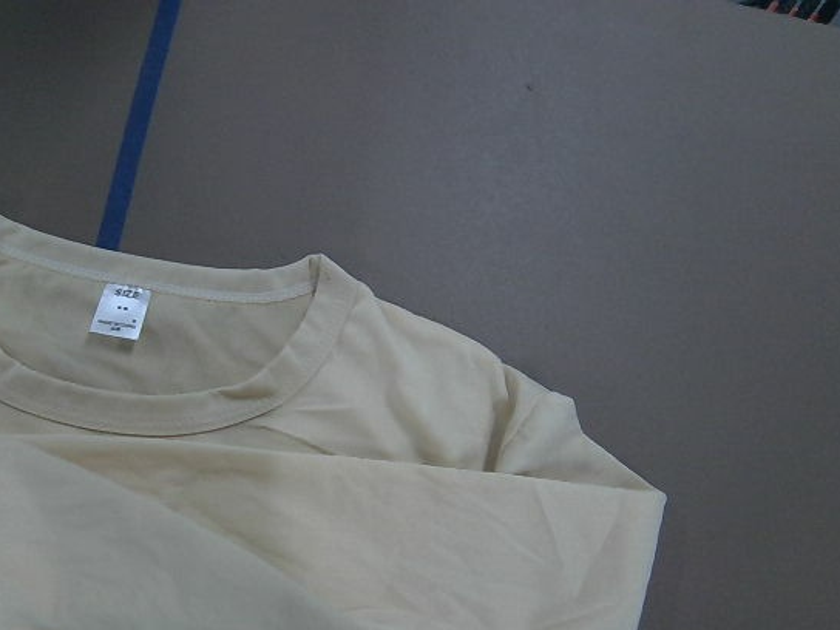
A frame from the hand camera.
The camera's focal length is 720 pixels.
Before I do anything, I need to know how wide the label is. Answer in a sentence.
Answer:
I'd say 2.1 cm.
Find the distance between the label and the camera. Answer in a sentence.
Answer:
It's roughly 31.7 cm from the lens.
